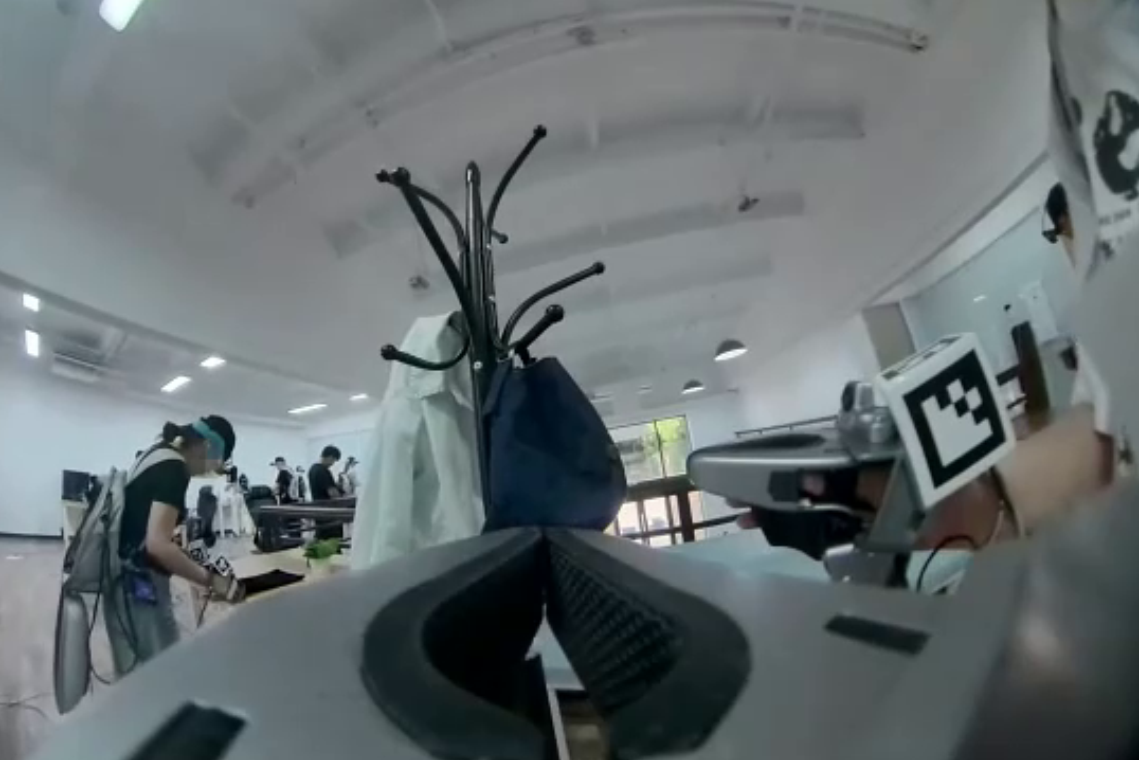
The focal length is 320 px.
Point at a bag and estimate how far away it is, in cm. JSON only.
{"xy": [555, 462], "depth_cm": 31.2}
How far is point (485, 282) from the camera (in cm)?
45.2
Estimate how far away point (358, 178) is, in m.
2.23
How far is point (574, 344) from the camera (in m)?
5.64
